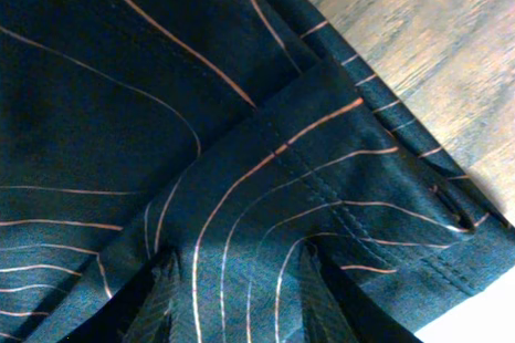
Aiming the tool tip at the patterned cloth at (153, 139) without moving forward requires 20 millimeters left and 35 millimeters up.
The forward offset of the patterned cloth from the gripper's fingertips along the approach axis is 8 millimeters.
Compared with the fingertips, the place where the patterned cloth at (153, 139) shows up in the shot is higher.
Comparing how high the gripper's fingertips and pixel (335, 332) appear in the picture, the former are higher.
